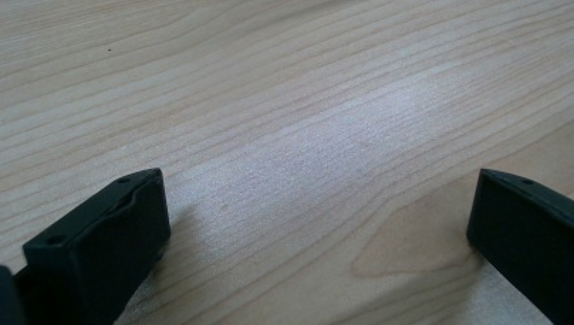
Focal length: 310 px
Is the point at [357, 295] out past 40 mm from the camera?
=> yes
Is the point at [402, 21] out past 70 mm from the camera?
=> yes
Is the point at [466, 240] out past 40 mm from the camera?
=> yes
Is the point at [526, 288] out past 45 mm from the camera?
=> yes
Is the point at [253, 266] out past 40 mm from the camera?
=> yes
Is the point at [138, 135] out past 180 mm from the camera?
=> no
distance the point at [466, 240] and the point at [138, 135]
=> 118 mm
